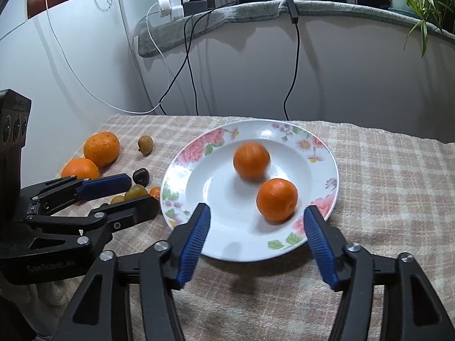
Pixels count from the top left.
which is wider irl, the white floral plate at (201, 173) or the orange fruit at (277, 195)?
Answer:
white floral plate
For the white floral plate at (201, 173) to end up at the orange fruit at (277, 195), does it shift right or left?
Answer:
right
